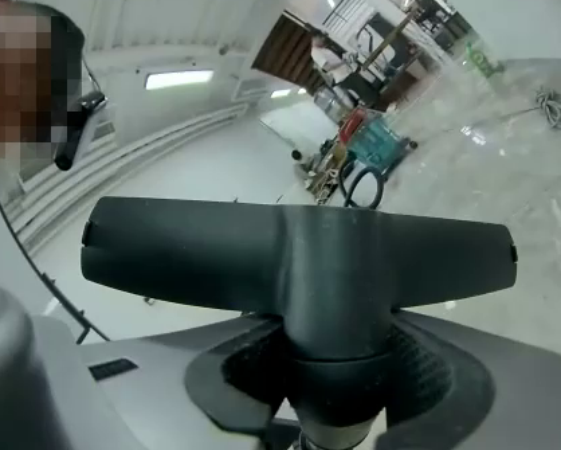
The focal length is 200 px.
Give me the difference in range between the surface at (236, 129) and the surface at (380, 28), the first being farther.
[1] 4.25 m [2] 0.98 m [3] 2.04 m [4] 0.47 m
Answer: [3]
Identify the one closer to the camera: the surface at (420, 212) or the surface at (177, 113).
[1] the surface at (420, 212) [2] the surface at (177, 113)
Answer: [1]
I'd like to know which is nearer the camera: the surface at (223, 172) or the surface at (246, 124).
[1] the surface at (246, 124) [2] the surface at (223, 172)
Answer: [2]
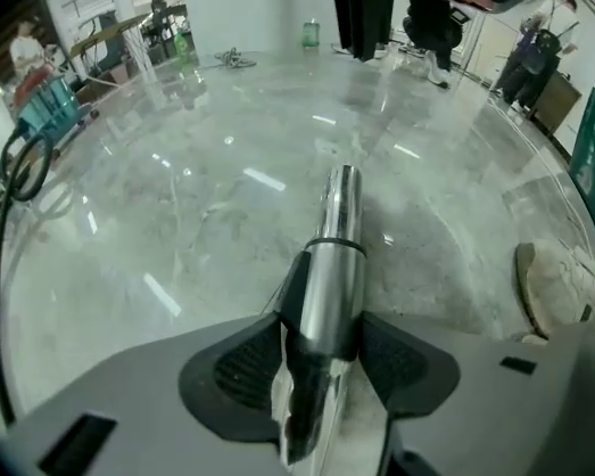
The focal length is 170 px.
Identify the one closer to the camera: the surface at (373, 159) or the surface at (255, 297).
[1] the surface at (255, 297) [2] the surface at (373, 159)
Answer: [1]
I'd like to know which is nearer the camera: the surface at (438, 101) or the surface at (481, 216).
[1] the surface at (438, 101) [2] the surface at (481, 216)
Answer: [2]
